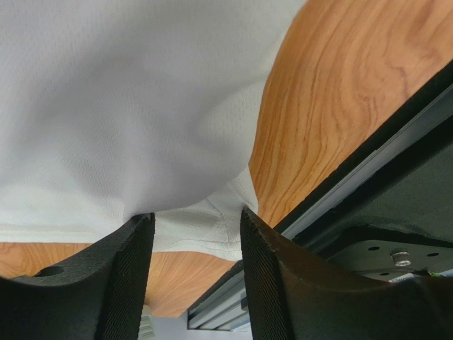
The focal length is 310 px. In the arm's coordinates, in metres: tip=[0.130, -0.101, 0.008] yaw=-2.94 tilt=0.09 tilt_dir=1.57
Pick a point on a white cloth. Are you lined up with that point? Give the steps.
White cloth: at (75, 104)
Where the gripper would land: (196, 204)
Offset right in the picture ≈ -0.040 m
Offset up in the picture ≈ 0.062 m
Picture right, in the arm's axes = (cos(yaw), sin(yaw)) = (cos(-2.94), sin(-2.94)) = (-0.980, -0.200)
Picture up, in the arm's axes = (-sin(yaw), cos(yaw)) = (0.200, -0.980)
Move = offset right · picture right + offset up · picture up = -0.040 · (-0.980, -0.200) + 0.062 · (0.200, -0.980) = (0.052, -0.053) m
Target = tip + move = (0.130, -0.101) + (0.052, -0.053) = (0.182, -0.154) m
Distance to move = √(0.052² + (-0.053)²) = 0.074 m
Lined up (within 0.02 m)? 0.074 ≥ 0.02, so no
